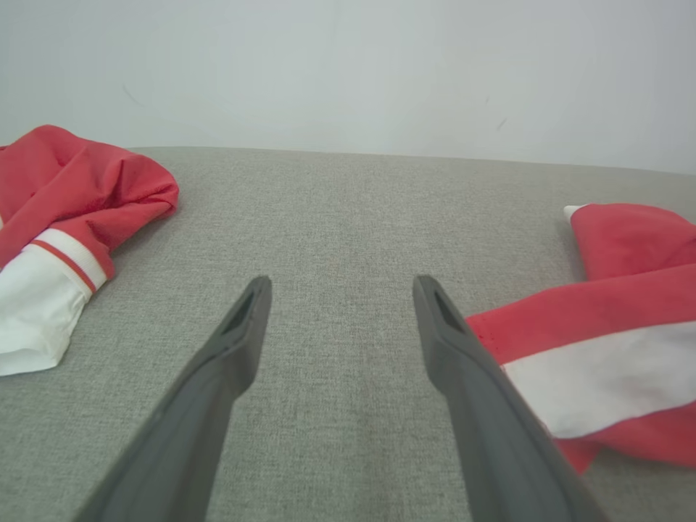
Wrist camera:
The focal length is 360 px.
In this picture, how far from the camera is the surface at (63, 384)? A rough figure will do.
approximately 16 cm
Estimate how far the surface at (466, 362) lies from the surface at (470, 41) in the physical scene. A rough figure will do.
approximately 60 cm
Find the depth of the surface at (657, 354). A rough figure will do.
approximately 15 cm
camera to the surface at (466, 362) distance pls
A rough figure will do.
approximately 8 cm
